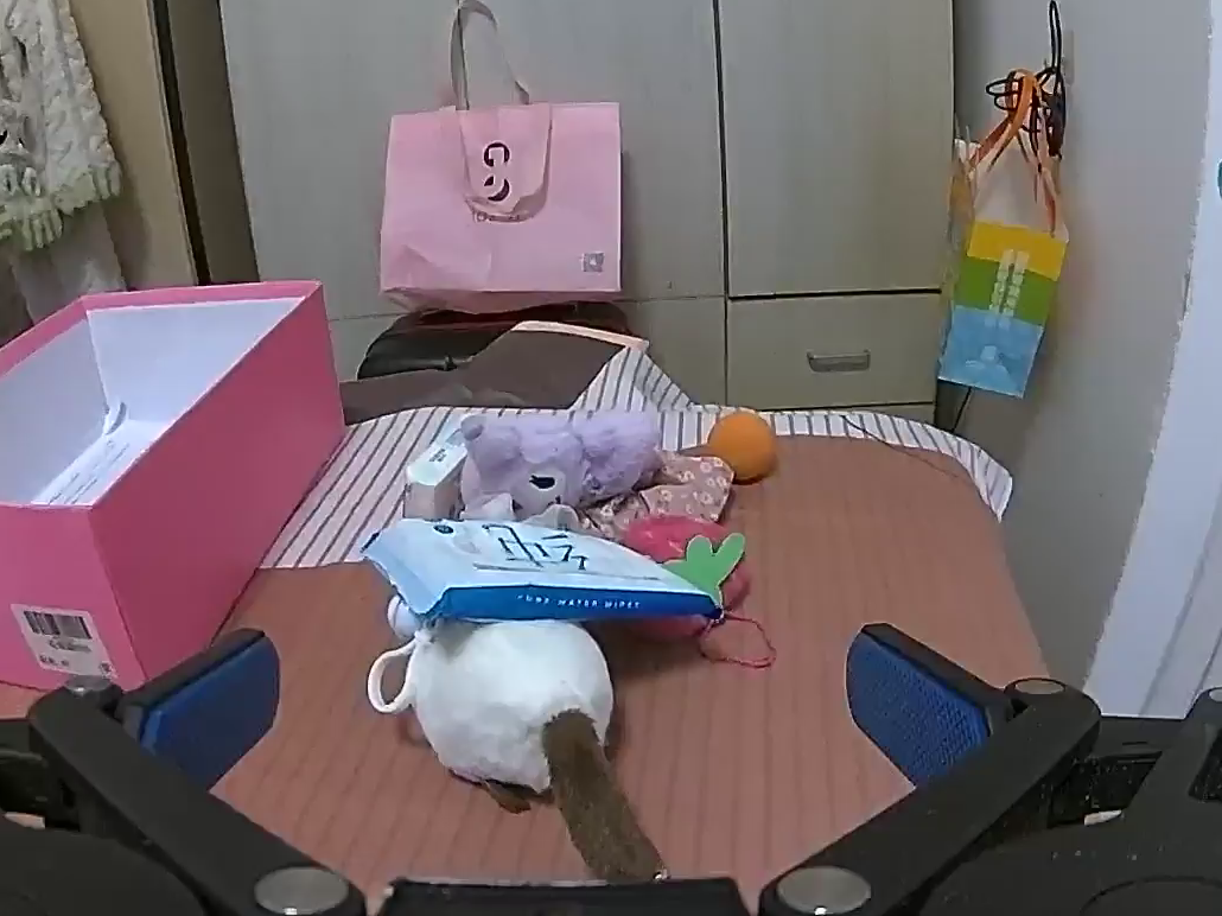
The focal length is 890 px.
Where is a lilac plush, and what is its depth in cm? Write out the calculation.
Location: (538, 462)
Edge pixels: (560, 414), (560, 503)
Size in pixels = 503 - 414 = 89 px
Physical size ≈ 4.3 cm
Depth = focal length · physical size / size in pixels = 890 · 4.3 / 89 = 43.0 cm
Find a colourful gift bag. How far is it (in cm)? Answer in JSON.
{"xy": [1006, 205], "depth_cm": 81.3}
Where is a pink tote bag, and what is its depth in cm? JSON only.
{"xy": [498, 199], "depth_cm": 111.3}
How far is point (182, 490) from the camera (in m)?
0.388
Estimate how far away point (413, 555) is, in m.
0.324
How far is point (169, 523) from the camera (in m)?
0.374
